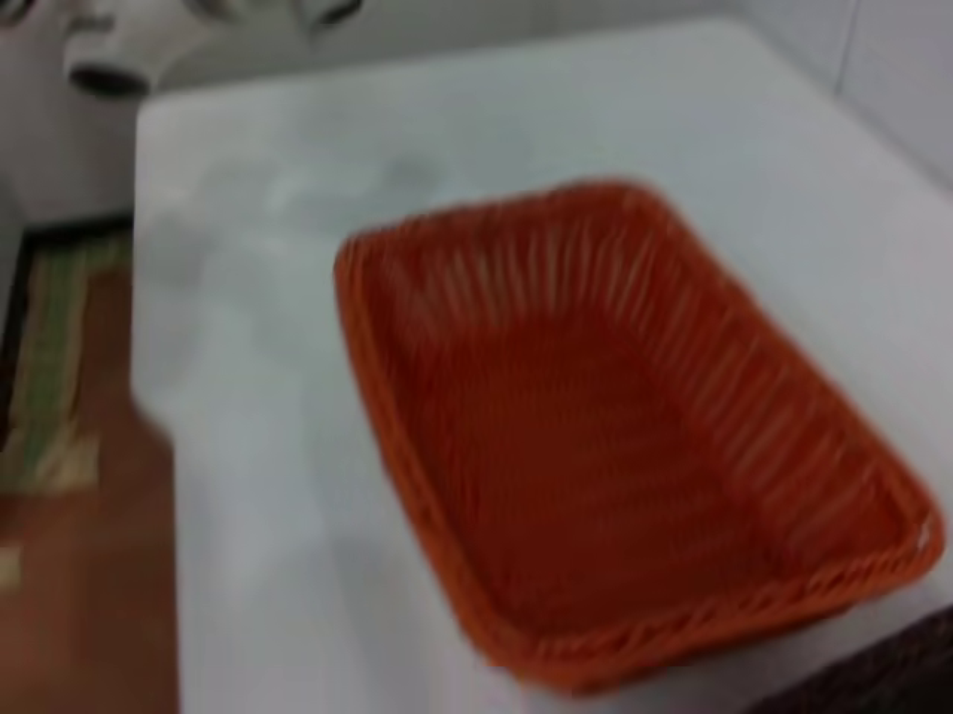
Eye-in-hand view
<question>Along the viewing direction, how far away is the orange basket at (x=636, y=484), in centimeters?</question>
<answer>Roughly 46.3 centimeters</answer>
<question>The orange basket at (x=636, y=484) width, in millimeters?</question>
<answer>Roughly 201 millimeters</answer>
